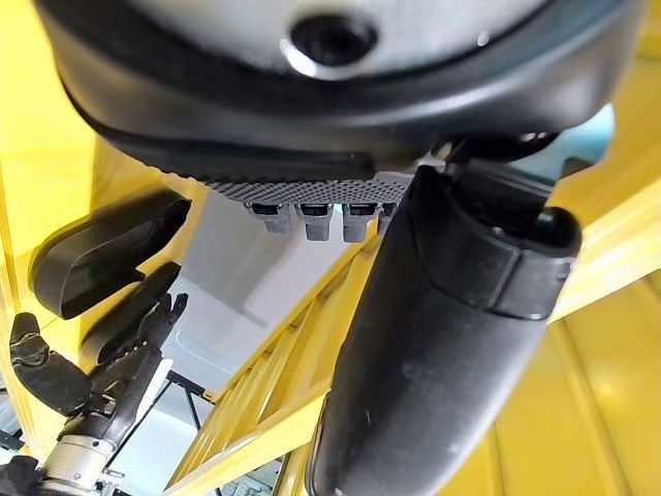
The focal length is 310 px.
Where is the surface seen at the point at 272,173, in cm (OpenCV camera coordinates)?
(-1.6, -1.9, 6.6)

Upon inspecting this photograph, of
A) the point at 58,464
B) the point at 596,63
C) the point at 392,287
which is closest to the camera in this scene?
the point at 596,63

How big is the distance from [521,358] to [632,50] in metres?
0.055

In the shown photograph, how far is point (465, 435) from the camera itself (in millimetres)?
73

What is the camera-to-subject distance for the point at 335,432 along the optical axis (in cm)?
9.0

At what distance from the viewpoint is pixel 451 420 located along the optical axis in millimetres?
72

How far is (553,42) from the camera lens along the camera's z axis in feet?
0.133

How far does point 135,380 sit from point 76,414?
0.053 metres

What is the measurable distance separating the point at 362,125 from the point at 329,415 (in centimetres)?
8.0

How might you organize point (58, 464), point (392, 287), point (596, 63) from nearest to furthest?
point (596, 63) < point (392, 287) < point (58, 464)

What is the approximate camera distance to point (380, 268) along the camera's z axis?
73 mm

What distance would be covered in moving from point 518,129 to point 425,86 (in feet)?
0.061

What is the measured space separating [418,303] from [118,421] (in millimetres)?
360

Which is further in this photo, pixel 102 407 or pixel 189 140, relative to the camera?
pixel 102 407

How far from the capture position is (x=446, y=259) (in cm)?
5.9

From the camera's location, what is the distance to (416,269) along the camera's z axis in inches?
2.50

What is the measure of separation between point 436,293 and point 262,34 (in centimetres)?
5.2

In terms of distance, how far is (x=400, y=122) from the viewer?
5.2 centimetres

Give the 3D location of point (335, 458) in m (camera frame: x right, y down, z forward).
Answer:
(-0.003, 0.055, 0.090)

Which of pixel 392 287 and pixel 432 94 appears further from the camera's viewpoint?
pixel 392 287

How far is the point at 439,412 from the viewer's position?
0.072 metres

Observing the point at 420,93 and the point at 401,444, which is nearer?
the point at 420,93

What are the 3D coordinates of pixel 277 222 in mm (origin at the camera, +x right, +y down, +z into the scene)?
(-26, -16, 119)
